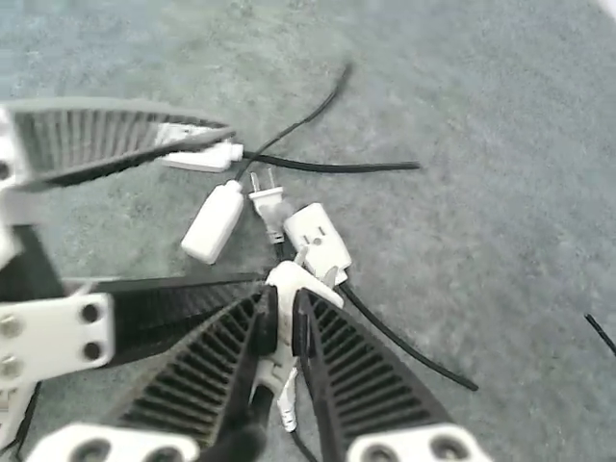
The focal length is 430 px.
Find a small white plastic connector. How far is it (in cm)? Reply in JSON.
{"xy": [210, 230], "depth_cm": 27.6}
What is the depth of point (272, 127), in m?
0.321
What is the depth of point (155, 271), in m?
0.296
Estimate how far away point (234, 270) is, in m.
0.303
